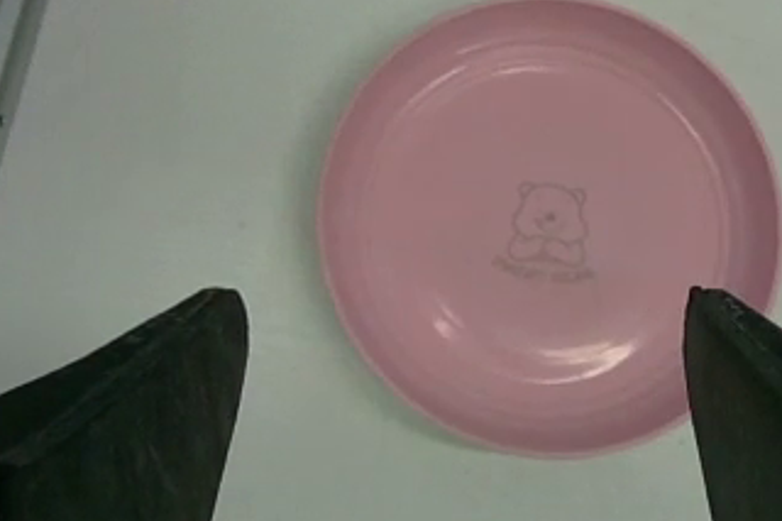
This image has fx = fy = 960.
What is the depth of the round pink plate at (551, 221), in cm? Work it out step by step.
True span ≈ 19.8 cm
Edges: (406, 400), (684, 43)
Span in pixels = sqrt((684 - 406)^2 + (400 - 43)^2) = 452 px
Depth = focal length * true span / span in pixels = 960 * 19.8 / 452 = 42.1 cm
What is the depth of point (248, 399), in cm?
39.7
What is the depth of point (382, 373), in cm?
38.3
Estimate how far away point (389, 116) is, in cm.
41.7
